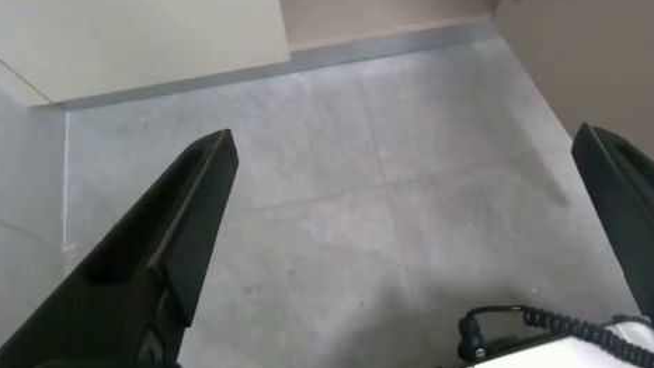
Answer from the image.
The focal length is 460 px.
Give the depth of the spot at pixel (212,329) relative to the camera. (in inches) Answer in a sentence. Looking through the camera, the spot at pixel (212,329) is about 28.7 inches away.
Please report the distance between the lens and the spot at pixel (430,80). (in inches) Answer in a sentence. The z-distance from the camera to the spot at pixel (430,80) is 33.0 inches.
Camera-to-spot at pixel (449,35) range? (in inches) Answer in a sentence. The spot at pixel (449,35) sits 32.8 inches from the camera.
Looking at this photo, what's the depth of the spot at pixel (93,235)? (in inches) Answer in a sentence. The z-distance from the camera to the spot at pixel (93,235) is 31.5 inches.
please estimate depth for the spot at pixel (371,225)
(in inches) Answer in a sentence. From the viewpoint of this photo, the spot at pixel (371,225) is 30.0 inches away.
